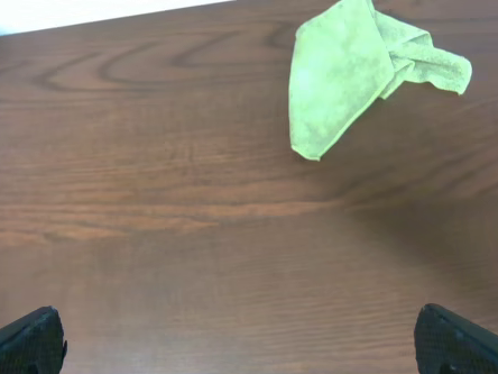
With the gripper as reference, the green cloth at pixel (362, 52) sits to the right.
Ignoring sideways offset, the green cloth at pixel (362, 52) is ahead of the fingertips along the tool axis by 15.4 inches.
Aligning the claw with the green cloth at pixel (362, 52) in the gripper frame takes 5.9 inches right and 2.1 inches up.
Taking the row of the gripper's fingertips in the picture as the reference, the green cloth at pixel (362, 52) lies above it.
